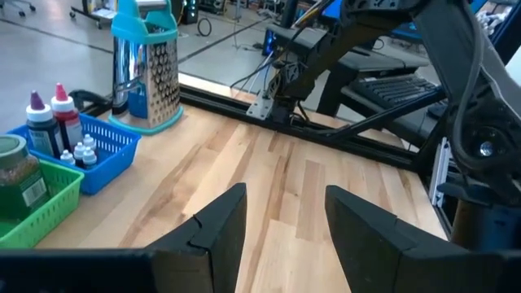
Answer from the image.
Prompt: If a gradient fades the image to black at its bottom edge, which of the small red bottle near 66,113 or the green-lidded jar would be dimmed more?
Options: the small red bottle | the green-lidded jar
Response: the green-lidded jar

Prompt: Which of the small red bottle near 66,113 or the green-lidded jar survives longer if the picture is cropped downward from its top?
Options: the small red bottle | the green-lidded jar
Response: the green-lidded jar

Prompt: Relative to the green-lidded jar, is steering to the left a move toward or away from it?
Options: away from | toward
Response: toward

